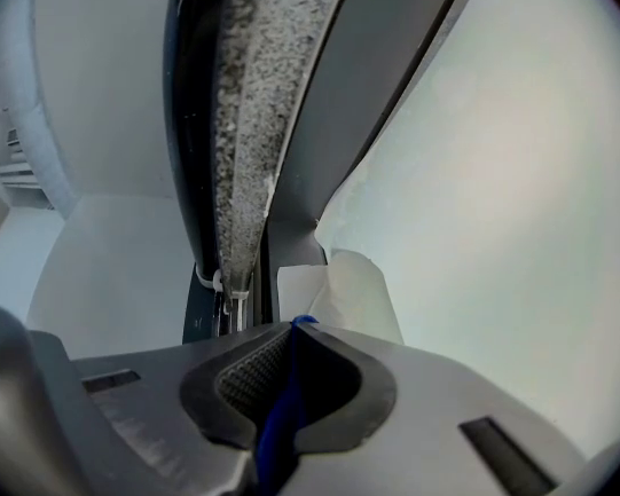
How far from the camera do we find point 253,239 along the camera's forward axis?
2.47 inches

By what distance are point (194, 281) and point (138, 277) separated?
0.296ft

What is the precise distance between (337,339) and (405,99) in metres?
0.140

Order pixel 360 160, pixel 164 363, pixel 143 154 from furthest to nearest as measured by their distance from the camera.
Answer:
pixel 143 154 > pixel 360 160 > pixel 164 363

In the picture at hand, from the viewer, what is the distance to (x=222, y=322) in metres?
0.109

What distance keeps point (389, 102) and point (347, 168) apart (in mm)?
52

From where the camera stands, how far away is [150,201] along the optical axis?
19.5 centimetres

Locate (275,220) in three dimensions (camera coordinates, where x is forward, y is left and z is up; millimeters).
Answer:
(154, 31, 25)

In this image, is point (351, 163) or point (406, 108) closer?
point (406, 108)

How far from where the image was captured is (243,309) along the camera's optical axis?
0.365ft

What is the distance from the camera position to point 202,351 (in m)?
0.059

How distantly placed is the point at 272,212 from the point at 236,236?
0.091 metres

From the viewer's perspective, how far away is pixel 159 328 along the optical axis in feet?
0.443

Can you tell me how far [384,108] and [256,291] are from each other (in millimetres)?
146

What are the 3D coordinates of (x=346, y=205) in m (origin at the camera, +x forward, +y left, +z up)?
(0.130, -0.028, 0.032)

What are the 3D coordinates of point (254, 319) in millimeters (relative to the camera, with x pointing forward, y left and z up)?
(111, 37, -49)

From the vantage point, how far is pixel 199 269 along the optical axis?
0.386ft

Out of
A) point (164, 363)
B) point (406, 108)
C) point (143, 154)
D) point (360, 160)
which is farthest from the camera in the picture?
point (143, 154)

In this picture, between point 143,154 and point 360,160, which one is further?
point 143,154

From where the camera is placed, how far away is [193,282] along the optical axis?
140 mm

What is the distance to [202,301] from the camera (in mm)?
134

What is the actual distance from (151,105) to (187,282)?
20.2 centimetres

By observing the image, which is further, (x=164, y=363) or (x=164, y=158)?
(x=164, y=158)
